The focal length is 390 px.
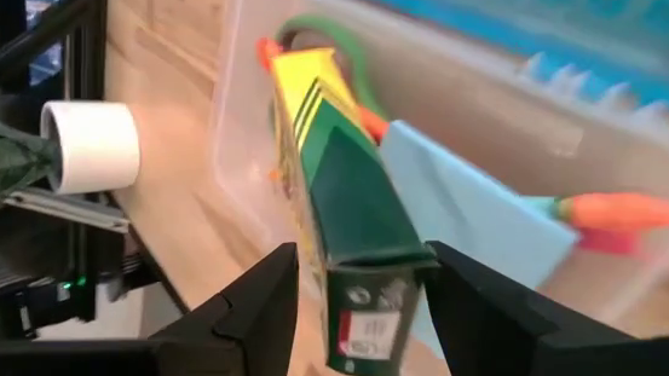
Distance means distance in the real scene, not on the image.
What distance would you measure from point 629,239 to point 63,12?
1.790 ft

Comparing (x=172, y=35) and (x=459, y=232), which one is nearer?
(x=459, y=232)

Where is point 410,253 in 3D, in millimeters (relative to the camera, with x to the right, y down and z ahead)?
(18, 15, 92)

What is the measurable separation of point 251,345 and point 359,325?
0.138 ft

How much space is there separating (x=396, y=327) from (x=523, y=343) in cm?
4.0

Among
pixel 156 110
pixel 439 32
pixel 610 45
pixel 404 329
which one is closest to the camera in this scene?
pixel 404 329

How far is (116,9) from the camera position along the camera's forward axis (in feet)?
1.436

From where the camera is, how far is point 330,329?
9.7 centimetres

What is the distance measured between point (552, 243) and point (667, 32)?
74 millimetres

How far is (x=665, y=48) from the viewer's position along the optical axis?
12.4 cm

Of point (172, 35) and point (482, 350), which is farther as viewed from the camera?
point (172, 35)

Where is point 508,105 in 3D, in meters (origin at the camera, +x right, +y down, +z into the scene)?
(0.070, -0.033, 0.158)

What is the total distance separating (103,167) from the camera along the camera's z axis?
0.418 metres

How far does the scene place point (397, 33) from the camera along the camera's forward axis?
188 millimetres

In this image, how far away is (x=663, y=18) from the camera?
0.123 meters

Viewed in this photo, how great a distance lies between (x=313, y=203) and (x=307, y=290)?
0.555 ft

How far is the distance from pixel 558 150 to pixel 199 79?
0.279 metres

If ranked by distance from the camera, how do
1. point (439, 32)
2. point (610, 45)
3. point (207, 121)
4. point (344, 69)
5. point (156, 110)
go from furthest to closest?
point (156, 110) → point (207, 121) → point (344, 69) → point (439, 32) → point (610, 45)

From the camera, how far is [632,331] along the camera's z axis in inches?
5.51

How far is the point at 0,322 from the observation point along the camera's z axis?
547 mm

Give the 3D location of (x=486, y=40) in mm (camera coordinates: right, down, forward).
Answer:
(62, -60, 161)

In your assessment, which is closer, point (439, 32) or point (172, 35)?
point (439, 32)

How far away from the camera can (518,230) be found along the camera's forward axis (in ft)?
0.451
